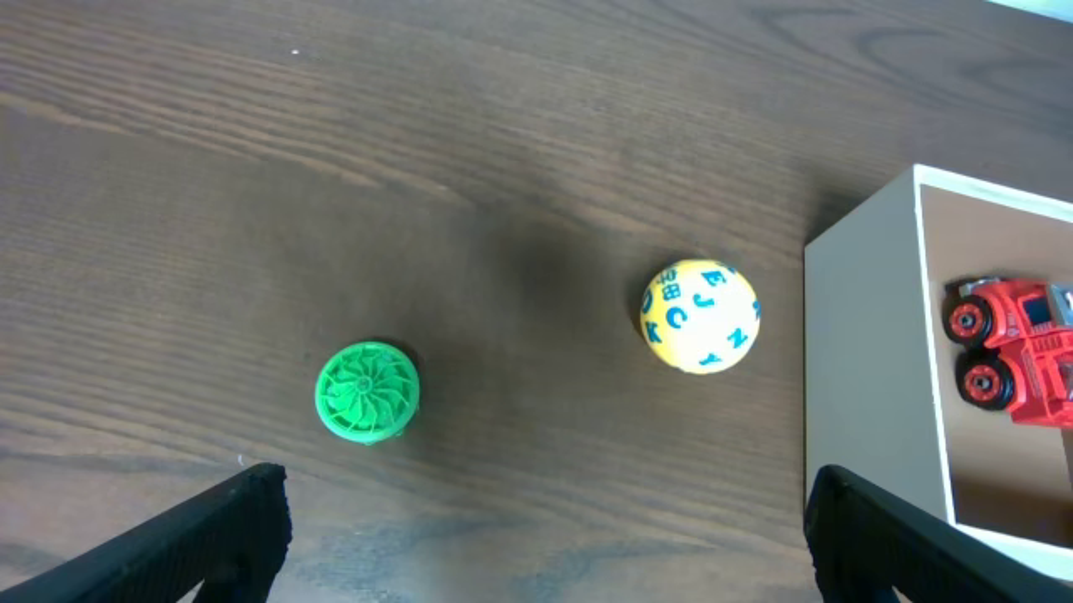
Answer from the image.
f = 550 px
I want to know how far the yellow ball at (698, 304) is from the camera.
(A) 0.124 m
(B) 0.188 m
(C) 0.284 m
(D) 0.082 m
C
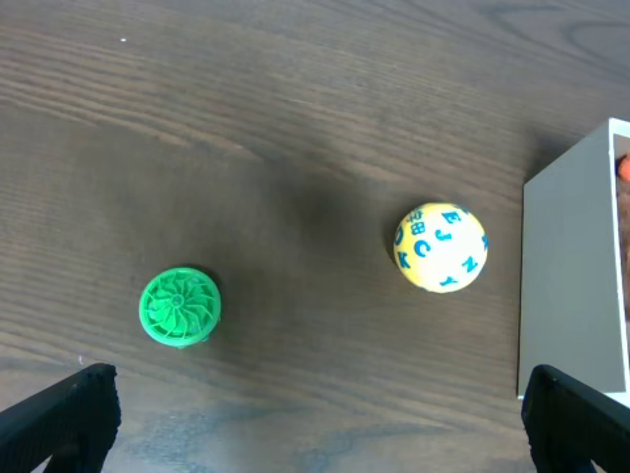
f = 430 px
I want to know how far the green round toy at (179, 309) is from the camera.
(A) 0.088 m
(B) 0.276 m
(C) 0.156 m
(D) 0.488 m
B
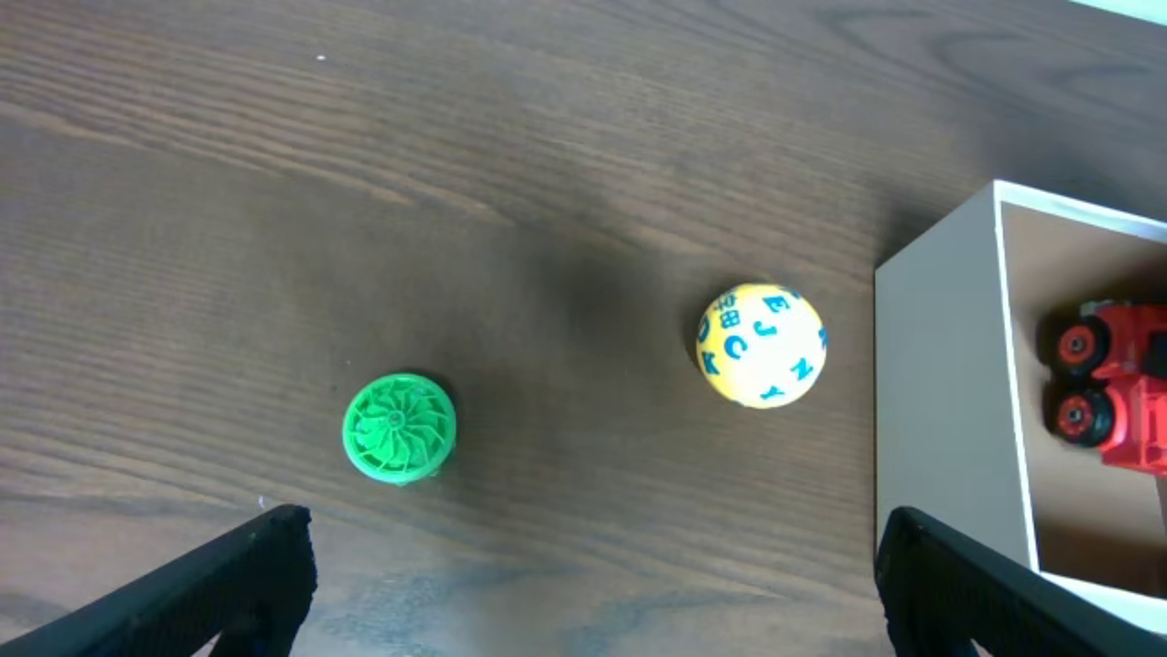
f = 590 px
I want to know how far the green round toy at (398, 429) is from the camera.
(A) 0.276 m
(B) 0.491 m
A
